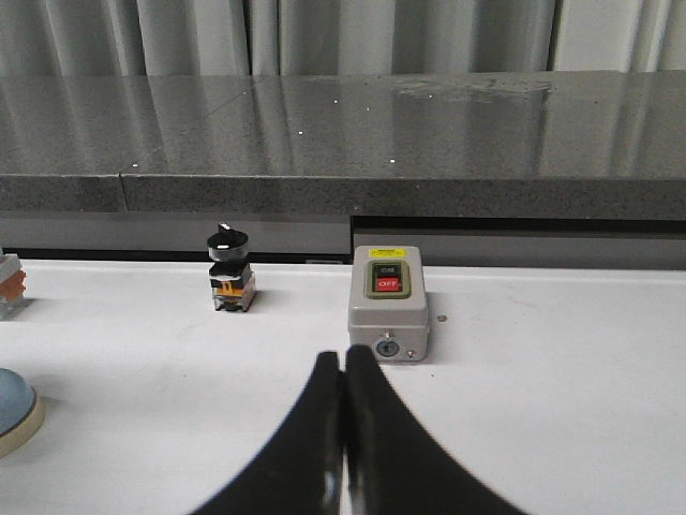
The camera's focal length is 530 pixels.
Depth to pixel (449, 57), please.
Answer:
It's about 108.8 centimetres away.
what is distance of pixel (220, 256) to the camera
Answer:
Maybe 44.2 centimetres.
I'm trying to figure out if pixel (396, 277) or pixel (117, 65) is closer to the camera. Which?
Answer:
Pixel (396, 277) is the nearer one.
